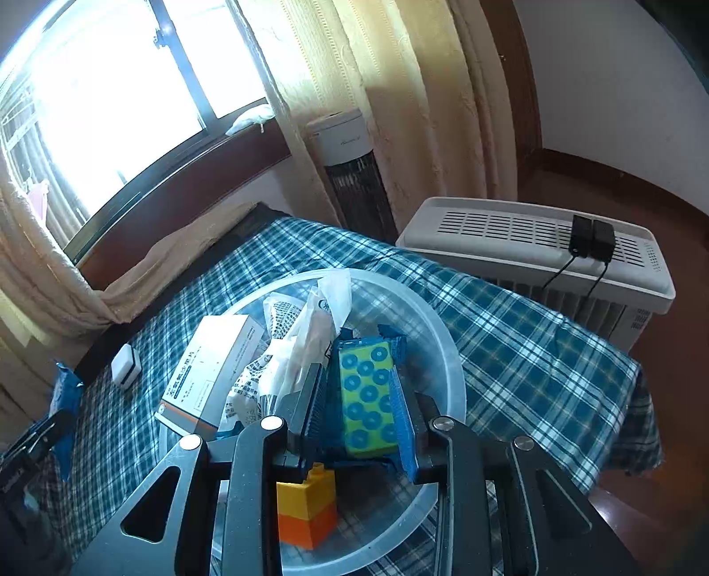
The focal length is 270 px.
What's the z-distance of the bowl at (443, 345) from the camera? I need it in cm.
~14.5 centimeters.
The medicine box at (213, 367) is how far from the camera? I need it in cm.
~16.6 centimeters.
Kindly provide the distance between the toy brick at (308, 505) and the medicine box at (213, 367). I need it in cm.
~11.2 centimeters.
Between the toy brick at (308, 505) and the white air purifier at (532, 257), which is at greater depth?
The white air purifier.
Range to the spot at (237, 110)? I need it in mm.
~527 millimeters.
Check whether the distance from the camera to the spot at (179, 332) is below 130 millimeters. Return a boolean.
False
